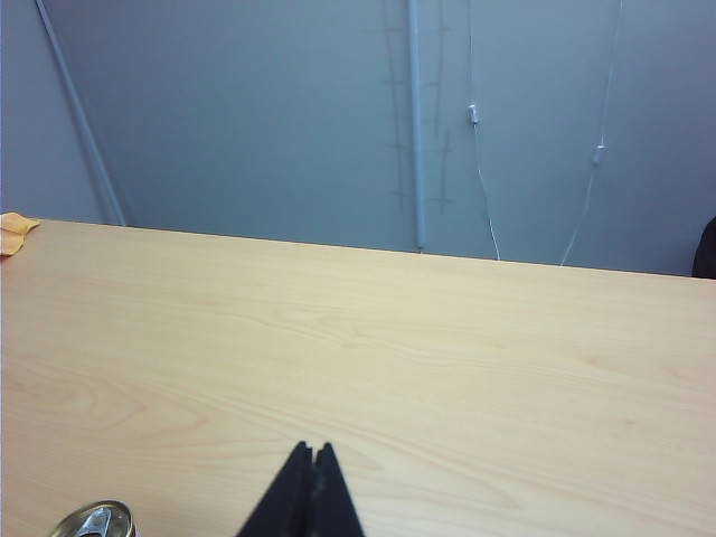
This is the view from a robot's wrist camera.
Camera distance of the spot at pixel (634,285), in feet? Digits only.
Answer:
2.2
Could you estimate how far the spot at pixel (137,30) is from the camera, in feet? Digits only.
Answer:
7.0
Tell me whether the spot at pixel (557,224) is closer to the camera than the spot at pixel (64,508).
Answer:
no
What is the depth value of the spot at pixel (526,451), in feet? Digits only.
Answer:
1.5
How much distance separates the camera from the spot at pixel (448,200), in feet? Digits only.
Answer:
7.2
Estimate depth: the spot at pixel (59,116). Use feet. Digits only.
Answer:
7.3
